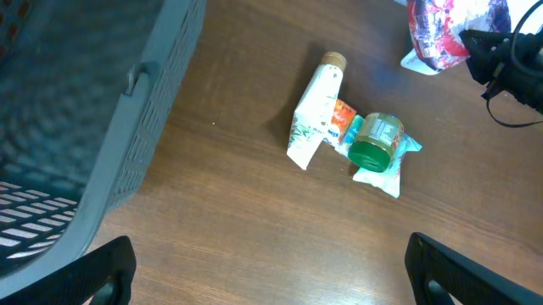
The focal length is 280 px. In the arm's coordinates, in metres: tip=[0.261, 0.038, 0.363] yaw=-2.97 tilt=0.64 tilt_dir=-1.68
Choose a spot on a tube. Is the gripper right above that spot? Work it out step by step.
Tube: pixel (316, 111)
Spot straight below the gripper: (224, 207)
Offset right in the picture ≈ 0.146 m
Offset up in the picture ≈ 0.164 m
Picture right, in the arm's axes = (cos(yaw), sin(yaw)) = (cos(-2.97), sin(-2.97)) = (-0.985, -0.171)
Picture up, in the arm's axes = (-sin(yaw), cos(yaw)) = (0.171, -0.985)
Move = offset right × picture right + offset up × picture up = 0.146 × (-0.985, -0.171) + 0.164 × (0.171, -0.985) = (-0.116, -0.187) m
New position = tip + move = (0.261, 0.038) + (-0.116, -0.187) = (0.145, -0.149) m
Distance to move = √((-0.116)² + (-0.187)²) = 0.220 m
Lined up (within 0.02 m)? 0.220 ≥ 0.02, so no
